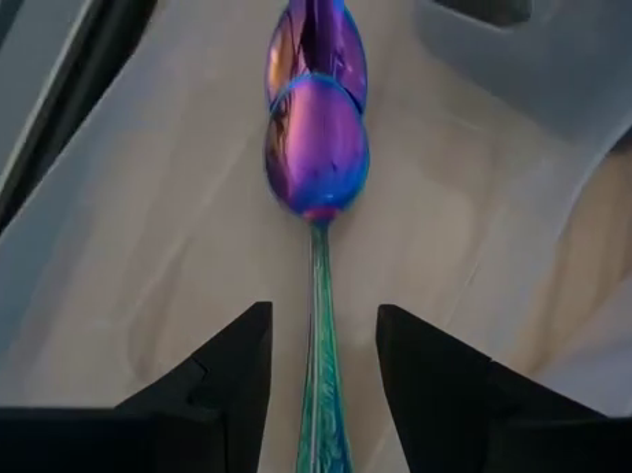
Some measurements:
### If the screen darkens row by row starting at the top, which of the iridescent purple spoon at (314, 139) or the teal handle at (324, 465) goes dark first?
(a) the iridescent purple spoon (b) the teal handle
a

### If the photo were rotated 90 degrees clockwise, which would be further right: the iridescent purple spoon at (314, 139) or the teal handle at (324, 465)?
(a) the teal handle (b) the iridescent purple spoon
b

